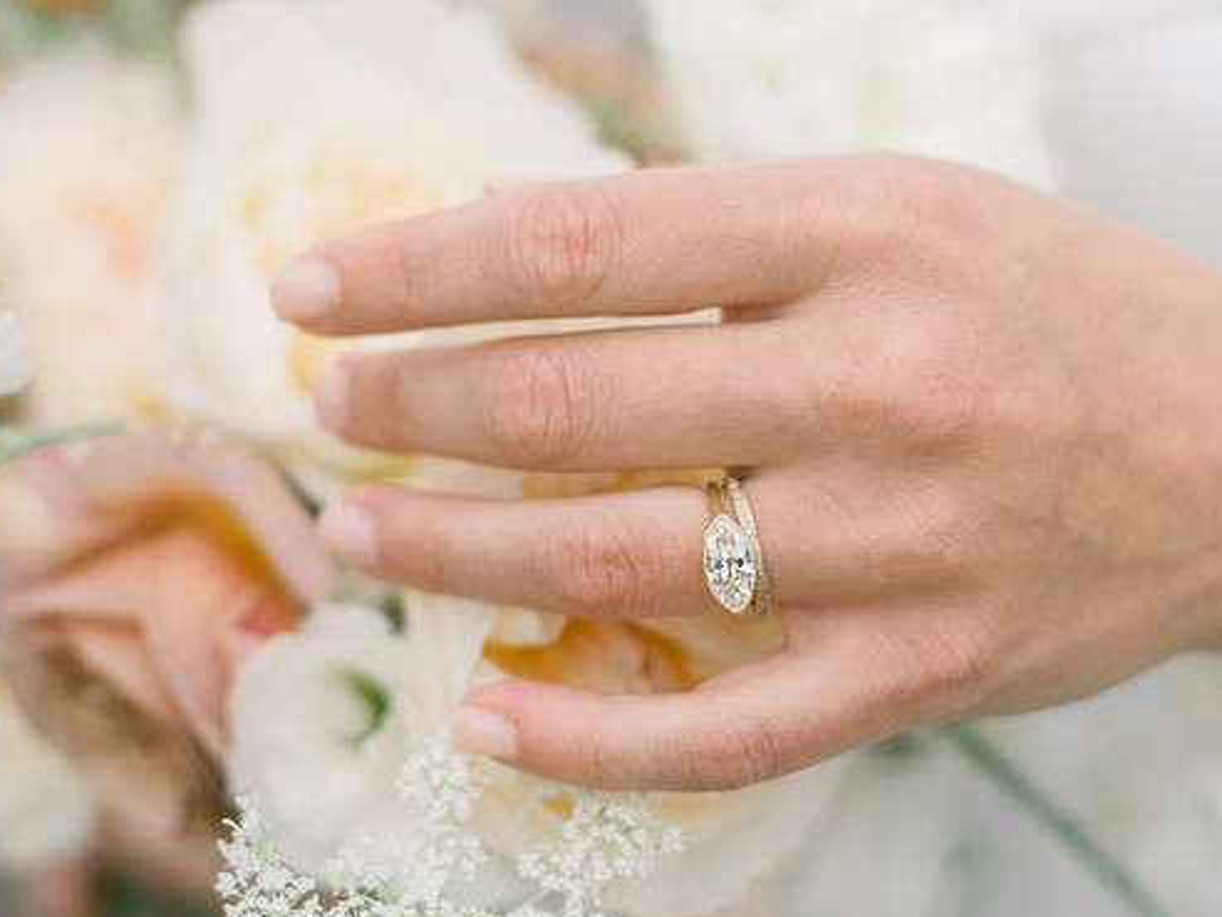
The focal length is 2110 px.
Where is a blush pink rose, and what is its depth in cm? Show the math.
Location: (152, 625)
Edges: (117, 848), (182, 437)
Size in the image = √((182 - 117)² + (848 - 437)²) = 416 px
Actual size ≈ 6.2 cm
Depth = focal length × actual size / size in the image = 2110 × 6.2 / 416 = 31.4 cm
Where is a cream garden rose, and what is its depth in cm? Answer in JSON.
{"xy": [330, 169], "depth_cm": 32.6}
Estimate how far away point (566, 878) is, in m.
0.272
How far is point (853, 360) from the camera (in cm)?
29.2
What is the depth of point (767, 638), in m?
0.307
